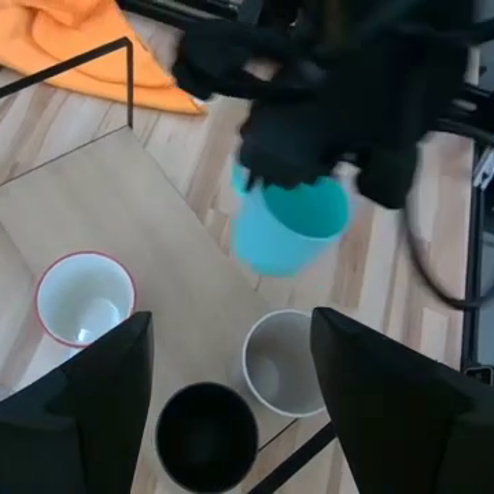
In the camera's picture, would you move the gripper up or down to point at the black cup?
down
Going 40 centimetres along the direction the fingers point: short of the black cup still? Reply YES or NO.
NO
